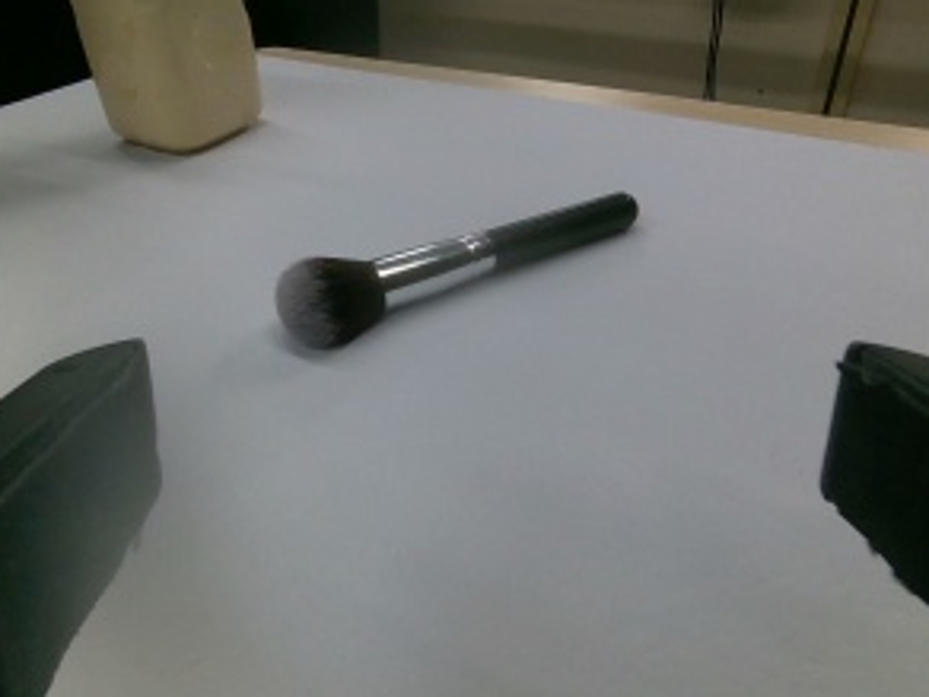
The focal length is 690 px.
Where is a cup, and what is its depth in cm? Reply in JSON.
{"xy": [160, 17], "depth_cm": 38.1}
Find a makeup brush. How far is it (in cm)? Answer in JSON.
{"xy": [335, 291], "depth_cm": 25.1}
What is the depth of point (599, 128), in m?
0.42
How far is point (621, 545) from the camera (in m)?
0.18
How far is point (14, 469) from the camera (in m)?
0.06
